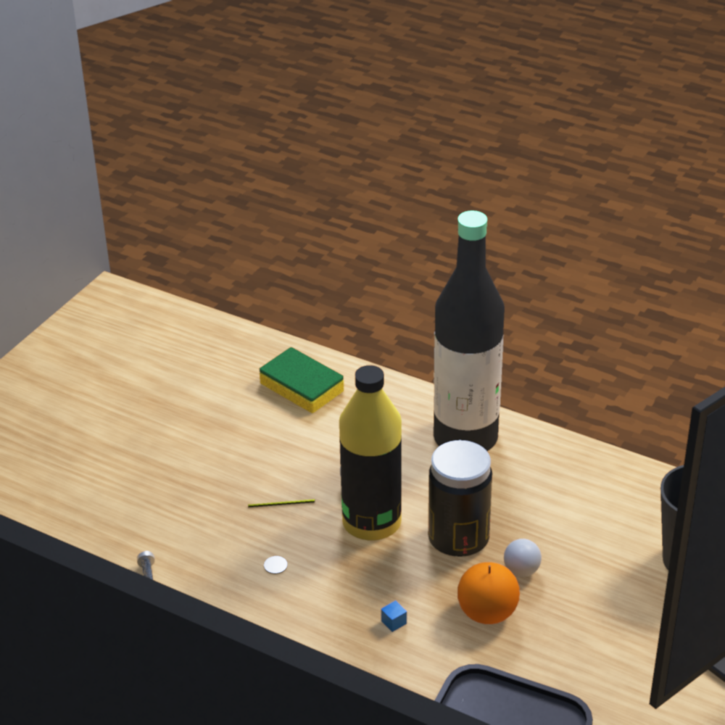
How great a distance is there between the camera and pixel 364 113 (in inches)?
154.73

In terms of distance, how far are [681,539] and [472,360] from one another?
0.53 m

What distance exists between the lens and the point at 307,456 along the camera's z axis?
1.86 metres

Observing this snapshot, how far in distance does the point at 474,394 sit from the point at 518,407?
4.174 ft

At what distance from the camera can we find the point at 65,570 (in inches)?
46.93

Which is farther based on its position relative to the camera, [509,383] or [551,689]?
[509,383]

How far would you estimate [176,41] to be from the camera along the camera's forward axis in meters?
4.24

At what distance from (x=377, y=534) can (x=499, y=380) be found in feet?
0.74

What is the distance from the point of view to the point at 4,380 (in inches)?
78.01

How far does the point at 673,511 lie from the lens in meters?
1.64

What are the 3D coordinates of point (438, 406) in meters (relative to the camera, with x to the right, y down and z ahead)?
(0.087, 0.050, 1.837)

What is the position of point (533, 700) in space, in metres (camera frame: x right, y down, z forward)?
(0.166, 0.329, 1.577)

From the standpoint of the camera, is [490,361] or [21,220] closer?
[490,361]

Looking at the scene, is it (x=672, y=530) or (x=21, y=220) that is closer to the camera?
(x=672, y=530)

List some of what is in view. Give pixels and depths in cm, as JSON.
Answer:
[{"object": "block", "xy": [394, 616], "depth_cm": 164.4}]

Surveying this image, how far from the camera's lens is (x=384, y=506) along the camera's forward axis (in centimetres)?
172.8

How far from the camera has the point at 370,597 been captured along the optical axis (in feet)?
5.55

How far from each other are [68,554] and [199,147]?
2.70 metres
